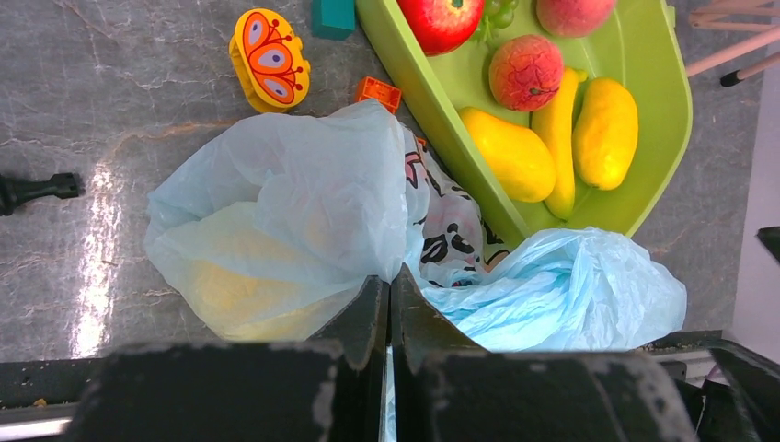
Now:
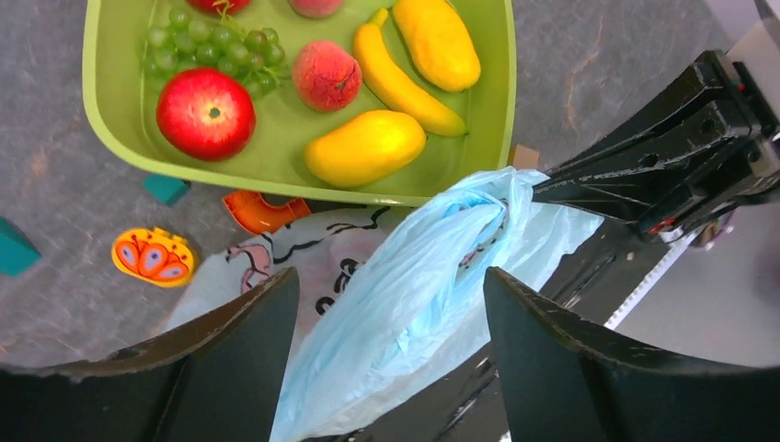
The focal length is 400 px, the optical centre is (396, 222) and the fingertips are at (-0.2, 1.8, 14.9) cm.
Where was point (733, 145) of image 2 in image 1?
out of view
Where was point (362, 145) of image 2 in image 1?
[514, 151]
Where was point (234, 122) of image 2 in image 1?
[459, 27]
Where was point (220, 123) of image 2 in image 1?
[453, 15]
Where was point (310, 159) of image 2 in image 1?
[466, 121]
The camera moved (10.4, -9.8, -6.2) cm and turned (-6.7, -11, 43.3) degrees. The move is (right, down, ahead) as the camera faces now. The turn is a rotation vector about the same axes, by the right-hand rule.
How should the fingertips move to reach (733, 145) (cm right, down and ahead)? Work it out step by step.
Same point in image 1: out of view, so can't triangulate
Depth ≈ 20.5 cm
Right of the camera ≈ 17.5 cm
Down from the camera ≈ -4.1 cm
From the fingertips = (right, down, depth) - fingertips = (17.5, -4.1, 20.5) - (-0.2, 1.8, 14.9) = (17.7, -5.9, 5.6) cm
If I closed now, would that point be between the fingertips? no
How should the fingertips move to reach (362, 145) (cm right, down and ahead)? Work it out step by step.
Same point in image 1: (514, 151)
Lens distortion: small
With the camera's turn undone = (514, 151) rotated by (6.7, 11, -43.3) degrees = (492, 1)
Disparity in y = 1 - 145 = -144 px
Pixels from centre = 1 - 222 = -221 px
Depth = (focal length × move down - pixels from centre × move ahead) / disparity = (400 × (-9.8) - (-221) × (-6.2)) / (-144) = (-3920 - 1370.2) / (-144) = -5290.2 / (-144) = 36.7 cm
Right of the camera = (x - centre x) × depth / focal length = (362 - 396) × 36.7 / 400 = -3.1 cm
Down from the camera = (y - centre y) × depth / focal length = (145 - 222) × 36.7 / 400 = -7.1 cm
From the fingertips = (right, down, depth) - fingertips = (-3.1, -7.1, 36.7) - (-0.2, 1.8, 14.9) = (-2.9, -8.9, 21.8) cm
If I closed now, would that point be between the fingertips? no
